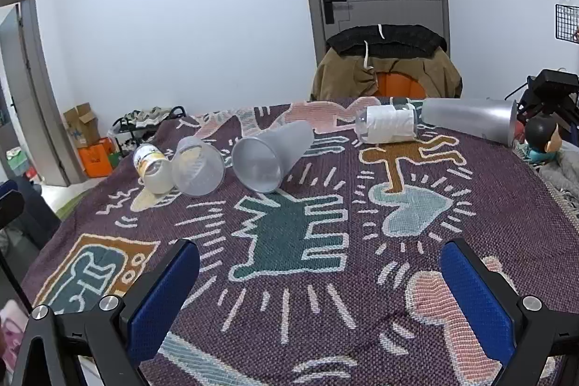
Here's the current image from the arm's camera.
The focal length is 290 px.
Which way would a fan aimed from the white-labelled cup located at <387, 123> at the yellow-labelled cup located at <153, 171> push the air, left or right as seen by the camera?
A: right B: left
B
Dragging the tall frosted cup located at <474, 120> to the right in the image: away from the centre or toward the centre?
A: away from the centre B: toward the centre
A
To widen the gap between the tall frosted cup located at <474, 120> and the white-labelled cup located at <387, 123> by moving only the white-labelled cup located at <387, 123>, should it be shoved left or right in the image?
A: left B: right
A
